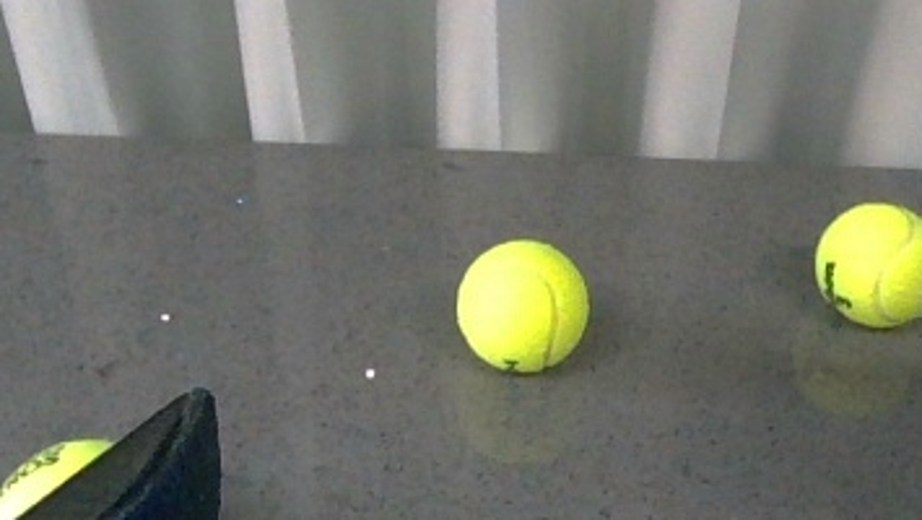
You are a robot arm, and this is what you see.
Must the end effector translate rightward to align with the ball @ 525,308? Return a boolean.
False
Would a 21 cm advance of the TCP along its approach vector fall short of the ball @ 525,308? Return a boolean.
True
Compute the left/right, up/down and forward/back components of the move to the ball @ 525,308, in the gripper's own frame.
1.5 cm left, 22.3 cm down and 34.0 cm forward
